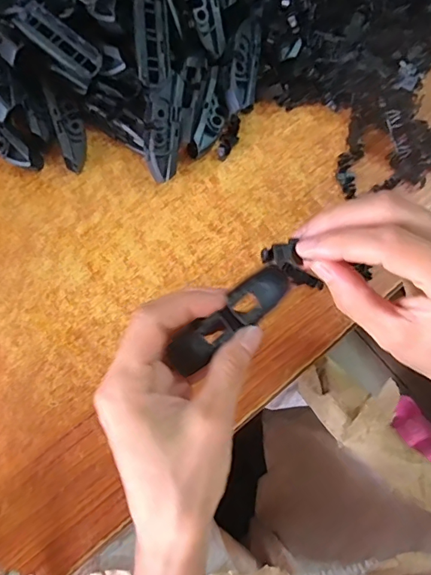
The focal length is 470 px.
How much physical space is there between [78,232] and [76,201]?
0.082ft

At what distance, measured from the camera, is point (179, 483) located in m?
0.200

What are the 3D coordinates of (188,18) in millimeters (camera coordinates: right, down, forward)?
(-19, -193, 359)

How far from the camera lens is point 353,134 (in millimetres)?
365

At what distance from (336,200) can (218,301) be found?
167mm

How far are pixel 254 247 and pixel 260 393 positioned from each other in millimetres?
105

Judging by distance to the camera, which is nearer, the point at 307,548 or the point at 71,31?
the point at 71,31

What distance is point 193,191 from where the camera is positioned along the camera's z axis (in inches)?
14.15

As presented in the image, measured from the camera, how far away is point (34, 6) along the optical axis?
34.9cm

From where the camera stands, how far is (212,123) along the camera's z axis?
14.07 inches

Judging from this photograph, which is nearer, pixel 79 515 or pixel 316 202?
pixel 79 515

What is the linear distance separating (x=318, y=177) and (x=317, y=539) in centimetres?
34.3

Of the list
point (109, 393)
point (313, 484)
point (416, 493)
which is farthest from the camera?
point (313, 484)

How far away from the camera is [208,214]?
0.354 metres

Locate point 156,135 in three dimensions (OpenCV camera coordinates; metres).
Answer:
(-0.041, -0.104, 0.338)

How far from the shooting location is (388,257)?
0.678ft

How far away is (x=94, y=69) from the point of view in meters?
0.339

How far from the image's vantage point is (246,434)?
59.8 cm

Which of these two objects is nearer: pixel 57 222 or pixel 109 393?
pixel 109 393

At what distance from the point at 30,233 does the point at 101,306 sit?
0.254 feet

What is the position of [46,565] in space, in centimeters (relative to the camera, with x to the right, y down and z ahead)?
(-10.6, 17.4, 28.7)

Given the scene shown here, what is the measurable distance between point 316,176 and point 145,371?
0.722 ft

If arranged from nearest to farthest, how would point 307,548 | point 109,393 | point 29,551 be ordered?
point 109,393, point 29,551, point 307,548
